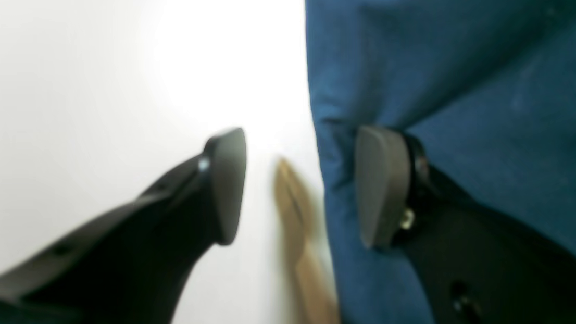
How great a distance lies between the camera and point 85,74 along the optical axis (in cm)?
14.5

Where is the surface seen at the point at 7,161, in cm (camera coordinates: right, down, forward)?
(-15.9, 0.0, 16.8)

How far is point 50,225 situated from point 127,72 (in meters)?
0.098

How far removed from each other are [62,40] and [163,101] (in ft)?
0.220

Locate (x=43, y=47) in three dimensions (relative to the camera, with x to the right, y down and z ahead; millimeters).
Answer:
(-126, -59, 152)

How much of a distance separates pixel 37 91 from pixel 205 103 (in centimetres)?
10.0

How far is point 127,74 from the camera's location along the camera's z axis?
0.137 meters

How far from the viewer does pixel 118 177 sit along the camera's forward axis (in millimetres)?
145

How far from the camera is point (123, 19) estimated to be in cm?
13.5

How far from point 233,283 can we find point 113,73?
114 mm

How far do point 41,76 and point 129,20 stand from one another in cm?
6.3

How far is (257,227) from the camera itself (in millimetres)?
128

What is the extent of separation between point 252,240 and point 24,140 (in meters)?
0.140

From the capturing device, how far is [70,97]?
0.489ft

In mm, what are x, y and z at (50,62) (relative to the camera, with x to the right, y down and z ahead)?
(-121, -51, 151)

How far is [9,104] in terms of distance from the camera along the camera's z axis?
0.164 m

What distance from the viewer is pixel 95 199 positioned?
15.1cm

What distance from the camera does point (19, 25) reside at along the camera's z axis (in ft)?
0.514
